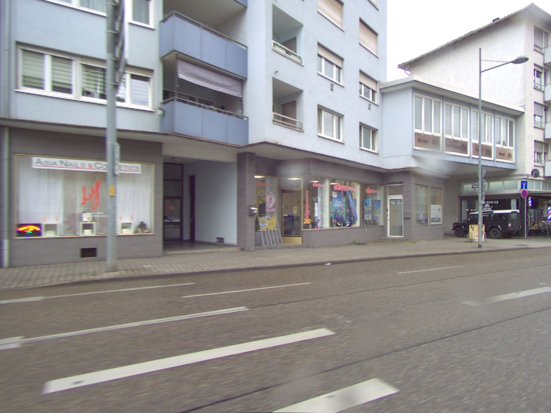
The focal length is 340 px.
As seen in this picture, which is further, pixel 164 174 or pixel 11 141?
pixel 164 174

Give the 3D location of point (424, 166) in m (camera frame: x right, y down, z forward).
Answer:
(8.60, -2.22, 19.63)

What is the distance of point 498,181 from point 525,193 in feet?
7.07

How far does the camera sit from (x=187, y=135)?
11471 millimetres

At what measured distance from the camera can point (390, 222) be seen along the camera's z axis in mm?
22287

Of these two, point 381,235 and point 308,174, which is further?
point 381,235

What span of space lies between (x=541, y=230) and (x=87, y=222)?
104 ft

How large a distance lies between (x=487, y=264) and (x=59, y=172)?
43.8 ft

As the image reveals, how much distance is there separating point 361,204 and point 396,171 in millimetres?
2970

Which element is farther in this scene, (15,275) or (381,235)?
(381,235)

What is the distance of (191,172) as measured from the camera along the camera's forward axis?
1660cm

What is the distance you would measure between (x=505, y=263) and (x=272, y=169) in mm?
9334

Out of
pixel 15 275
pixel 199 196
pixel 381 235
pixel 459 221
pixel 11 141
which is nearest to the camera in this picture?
pixel 15 275

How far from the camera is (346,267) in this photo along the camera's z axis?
969 centimetres

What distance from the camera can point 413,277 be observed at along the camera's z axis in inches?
310

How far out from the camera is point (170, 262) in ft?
34.2

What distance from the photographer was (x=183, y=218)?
16.6m

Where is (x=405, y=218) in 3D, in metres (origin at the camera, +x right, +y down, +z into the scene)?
(7.50, 0.65, 19.59)

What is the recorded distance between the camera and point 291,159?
15436 mm

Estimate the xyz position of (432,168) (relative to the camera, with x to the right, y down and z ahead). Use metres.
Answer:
(9.56, -2.26, 20.73)

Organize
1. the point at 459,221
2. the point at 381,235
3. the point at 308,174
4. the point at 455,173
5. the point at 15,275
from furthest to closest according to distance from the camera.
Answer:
the point at 455,173 → the point at 459,221 → the point at 381,235 → the point at 308,174 → the point at 15,275

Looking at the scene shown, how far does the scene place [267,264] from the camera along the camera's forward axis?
1089 centimetres

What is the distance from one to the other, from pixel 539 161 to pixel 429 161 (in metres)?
11.6
